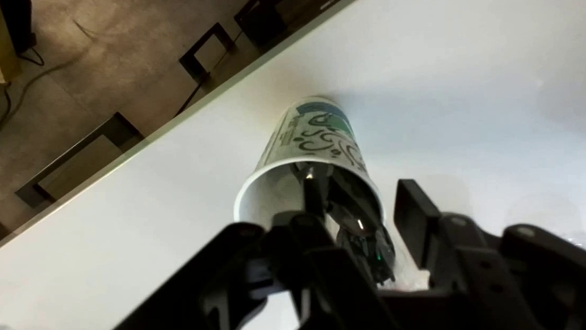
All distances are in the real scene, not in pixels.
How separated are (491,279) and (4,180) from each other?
76.89 inches

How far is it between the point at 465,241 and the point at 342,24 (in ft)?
0.675

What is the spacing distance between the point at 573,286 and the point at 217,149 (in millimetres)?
283

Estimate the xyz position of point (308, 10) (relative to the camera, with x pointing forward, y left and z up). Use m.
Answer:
(0.380, -0.015, 0.150)

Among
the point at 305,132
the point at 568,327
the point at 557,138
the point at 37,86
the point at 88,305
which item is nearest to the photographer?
the point at 568,327

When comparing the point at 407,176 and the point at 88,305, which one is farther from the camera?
the point at 88,305

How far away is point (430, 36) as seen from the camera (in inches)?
11.01

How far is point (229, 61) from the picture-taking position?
50.0 centimetres

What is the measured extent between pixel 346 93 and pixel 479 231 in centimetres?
19.9

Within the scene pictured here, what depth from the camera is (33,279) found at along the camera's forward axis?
1.519 feet

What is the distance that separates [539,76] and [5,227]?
2112mm

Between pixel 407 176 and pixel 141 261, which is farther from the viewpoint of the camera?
pixel 141 261

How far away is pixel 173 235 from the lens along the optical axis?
0.407 meters

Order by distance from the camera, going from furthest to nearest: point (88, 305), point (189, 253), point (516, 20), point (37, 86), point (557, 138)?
1. point (37, 86)
2. point (88, 305)
3. point (189, 253)
4. point (557, 138)
5. point (516, 20)

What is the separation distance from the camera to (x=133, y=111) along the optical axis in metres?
1.370

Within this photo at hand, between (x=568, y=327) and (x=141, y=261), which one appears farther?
(x=141, y=261)

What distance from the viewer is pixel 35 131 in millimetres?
1449

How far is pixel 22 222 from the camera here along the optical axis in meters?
1.716

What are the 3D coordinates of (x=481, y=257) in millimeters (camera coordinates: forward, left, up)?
(101, -49, -24)

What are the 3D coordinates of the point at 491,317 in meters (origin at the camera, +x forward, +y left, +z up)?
(0.077, -0.039, -0.030)

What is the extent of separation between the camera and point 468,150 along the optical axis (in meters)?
0.327

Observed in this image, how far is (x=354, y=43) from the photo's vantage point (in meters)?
0.286

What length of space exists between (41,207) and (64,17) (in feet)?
2.969
